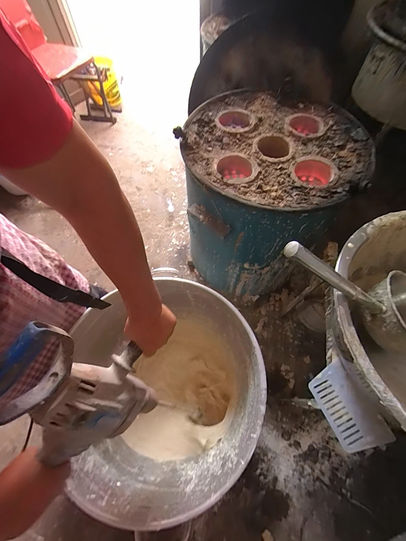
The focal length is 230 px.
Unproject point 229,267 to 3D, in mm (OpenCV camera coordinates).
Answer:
(106, -14, 912)

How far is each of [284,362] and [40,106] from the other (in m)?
1.140

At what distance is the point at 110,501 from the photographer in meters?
0.475

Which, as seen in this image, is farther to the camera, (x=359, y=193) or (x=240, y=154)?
(x=240, y=154)

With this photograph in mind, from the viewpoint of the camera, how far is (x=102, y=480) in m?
0.527

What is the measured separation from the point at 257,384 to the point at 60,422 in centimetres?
43.1

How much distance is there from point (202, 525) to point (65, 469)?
2.581ft

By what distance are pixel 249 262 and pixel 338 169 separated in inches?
15.32

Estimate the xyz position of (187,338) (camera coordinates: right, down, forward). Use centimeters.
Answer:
(-6.9, 29.9, 100.1)

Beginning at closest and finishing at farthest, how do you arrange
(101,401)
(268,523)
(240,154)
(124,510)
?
(101,401) < (124,510) < (240,154) < (268,523)

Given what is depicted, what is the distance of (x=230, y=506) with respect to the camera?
2.698 ft

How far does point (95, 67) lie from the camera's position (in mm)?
1610

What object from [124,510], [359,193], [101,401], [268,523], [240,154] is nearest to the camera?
[101,401]

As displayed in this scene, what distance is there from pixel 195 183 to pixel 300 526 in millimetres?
1237

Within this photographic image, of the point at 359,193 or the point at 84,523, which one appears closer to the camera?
the point at 359,193

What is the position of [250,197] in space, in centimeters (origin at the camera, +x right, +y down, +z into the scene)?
(12.7, -19.7, 61.0)

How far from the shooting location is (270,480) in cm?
85.1

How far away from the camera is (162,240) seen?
4.402ft

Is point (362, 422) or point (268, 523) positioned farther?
point (268, 523)

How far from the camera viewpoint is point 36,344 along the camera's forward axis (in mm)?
268

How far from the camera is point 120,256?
32.4cm

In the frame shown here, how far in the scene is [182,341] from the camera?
1.007 meters

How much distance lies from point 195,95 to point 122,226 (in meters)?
1.129
